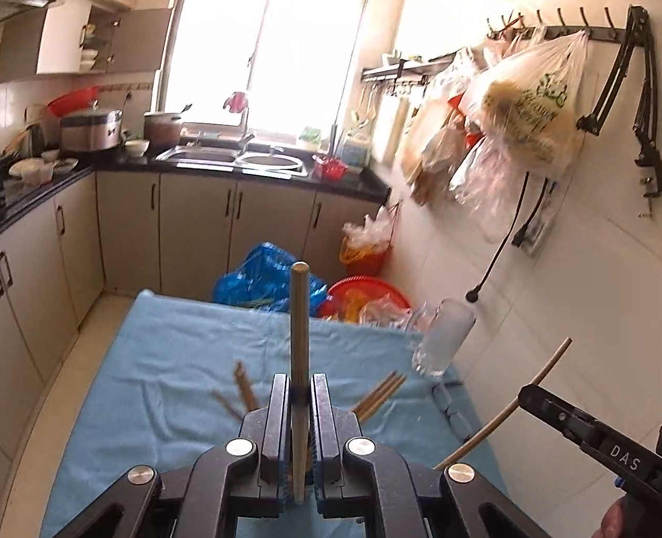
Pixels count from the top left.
[INFO] far object the wooden chopsticks at (379, 397) vs the bench at (178, 350): The bench.
[INFO] depth of point (413, 179): 107.5 centimetres.
[INFO] depth at point (193, 421): 39.6 centimetres.
[INFO] depth to point (480, 225): 72.0 centimetres.
[INFO] point (236, 32) distance from viewpoint: 149.1 centimetres.
[INFO] depth difference (point (267, 316) farther than point (197, 414)): 24.5 centimetres.
[INFO] point (151, 185) z distance from camera: 129.4 centimetres.
